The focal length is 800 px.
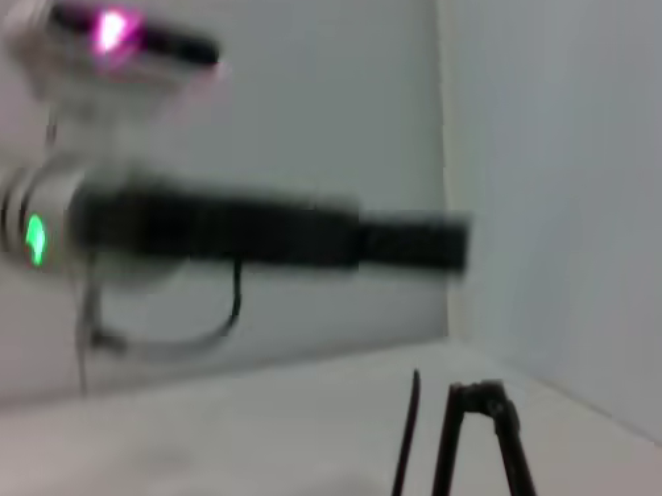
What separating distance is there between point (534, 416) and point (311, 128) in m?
0.327

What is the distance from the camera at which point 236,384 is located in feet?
2.435

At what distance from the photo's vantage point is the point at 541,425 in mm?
618

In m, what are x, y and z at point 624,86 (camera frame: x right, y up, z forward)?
(0.209, 0.115, 0.573)

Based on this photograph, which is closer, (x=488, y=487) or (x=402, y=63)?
(x=488, y=487)

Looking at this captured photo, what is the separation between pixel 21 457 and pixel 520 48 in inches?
20.26

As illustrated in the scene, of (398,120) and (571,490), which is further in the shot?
(398,120)

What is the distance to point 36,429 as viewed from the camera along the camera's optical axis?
66.6 cm

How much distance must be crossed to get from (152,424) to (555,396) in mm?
334

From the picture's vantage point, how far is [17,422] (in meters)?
0.683

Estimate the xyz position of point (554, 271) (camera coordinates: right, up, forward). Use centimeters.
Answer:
(18.6, -1.9, 66.8)

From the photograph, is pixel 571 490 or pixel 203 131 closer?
pixel 571 490

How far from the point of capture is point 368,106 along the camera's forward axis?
2.534 feet

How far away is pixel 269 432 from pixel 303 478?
91 millimetres

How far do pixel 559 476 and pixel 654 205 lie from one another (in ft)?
0.649

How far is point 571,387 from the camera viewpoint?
26.12 inches

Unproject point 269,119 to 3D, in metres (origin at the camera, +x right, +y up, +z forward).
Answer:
(-0.057, 0.120, 0.742)

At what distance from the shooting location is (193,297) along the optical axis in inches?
29.46

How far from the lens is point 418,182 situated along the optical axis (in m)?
0.803

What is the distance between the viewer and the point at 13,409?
703 mm

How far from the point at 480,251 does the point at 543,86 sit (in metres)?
0.181
